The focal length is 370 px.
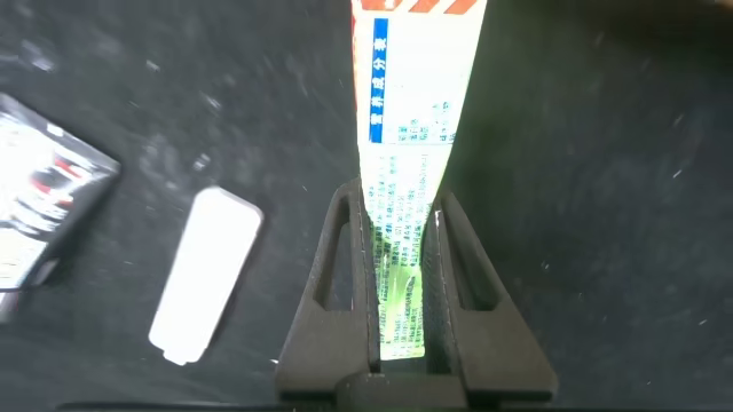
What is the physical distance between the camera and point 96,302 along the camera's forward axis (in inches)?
10.26

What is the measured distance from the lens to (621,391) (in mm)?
228

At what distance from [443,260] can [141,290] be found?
0.772 ft

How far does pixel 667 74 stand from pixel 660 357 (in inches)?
6.31

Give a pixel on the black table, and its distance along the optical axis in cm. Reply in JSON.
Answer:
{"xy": [607, 206], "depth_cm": 19.0}

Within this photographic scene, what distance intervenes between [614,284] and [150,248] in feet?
0.913

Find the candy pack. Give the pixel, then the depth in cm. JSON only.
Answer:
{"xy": [404, 171], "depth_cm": 9.8}

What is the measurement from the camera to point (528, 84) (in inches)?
6.88

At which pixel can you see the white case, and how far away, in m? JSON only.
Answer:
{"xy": [206, 275], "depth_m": 0.228}

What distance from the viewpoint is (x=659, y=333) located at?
21.1 cm

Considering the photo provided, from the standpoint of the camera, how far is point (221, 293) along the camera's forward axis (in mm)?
231

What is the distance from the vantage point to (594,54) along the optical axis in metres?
0.167

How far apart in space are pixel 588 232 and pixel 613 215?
1.5 centimetres

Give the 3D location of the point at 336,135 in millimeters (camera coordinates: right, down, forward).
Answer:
(-15, -39, 196)

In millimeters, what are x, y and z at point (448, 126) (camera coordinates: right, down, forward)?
(21, -21, 94)

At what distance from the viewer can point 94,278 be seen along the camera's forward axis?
25.3cm

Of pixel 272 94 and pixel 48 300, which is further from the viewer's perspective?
pixel 48 300

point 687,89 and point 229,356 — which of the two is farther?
point 229,356

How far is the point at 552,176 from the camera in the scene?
7.40 inches

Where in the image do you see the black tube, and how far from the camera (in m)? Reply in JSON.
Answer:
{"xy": [41, 212], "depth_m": 0.211}

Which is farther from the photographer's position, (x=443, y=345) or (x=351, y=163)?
(x=351, y=163)
